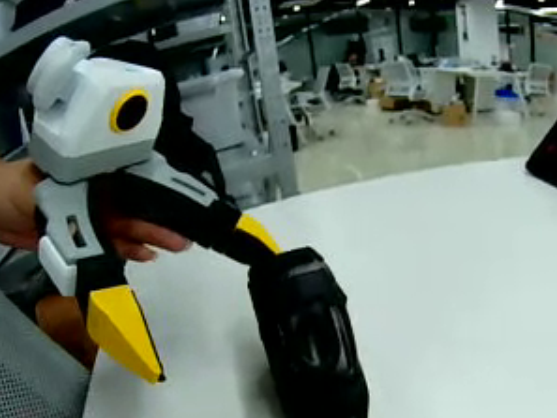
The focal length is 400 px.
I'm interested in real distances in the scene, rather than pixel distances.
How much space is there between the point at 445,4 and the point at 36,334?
6391 mm

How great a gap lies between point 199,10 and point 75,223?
138.8 centimetres

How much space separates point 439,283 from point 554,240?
146mm

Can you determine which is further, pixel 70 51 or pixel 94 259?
pixel 70 51

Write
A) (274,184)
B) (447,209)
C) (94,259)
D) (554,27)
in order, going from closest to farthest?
(94,259), (447,209), (274,184), (554,27)

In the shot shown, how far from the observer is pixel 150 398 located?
0.805 ft

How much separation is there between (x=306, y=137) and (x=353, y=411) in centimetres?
390.5

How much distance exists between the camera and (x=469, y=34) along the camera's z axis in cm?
483.4

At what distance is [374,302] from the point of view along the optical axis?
29.0 cm

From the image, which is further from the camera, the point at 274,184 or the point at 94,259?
the point at 274,184

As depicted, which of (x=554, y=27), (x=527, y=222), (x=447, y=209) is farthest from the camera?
(x=554, y=27)

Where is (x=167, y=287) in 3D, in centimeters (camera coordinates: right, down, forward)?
(-11.5, 7.5, 39.2)

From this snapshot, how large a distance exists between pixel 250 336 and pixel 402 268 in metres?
0.142

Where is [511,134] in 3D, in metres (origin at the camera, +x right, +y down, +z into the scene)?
(2.054, -0.802, 3.169)

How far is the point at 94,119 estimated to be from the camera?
195 millimetres

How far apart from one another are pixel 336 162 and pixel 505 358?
2931 mm

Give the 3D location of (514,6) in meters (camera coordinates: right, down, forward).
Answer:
(3.194, -3.304, 4.649)

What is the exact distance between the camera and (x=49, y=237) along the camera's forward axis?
6.83 inches

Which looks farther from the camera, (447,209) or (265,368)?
(447,209)

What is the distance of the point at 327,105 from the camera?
4.979 meters

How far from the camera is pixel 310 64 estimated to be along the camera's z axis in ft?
18.441

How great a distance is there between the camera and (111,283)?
0.168 metres

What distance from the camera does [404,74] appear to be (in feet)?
14.371
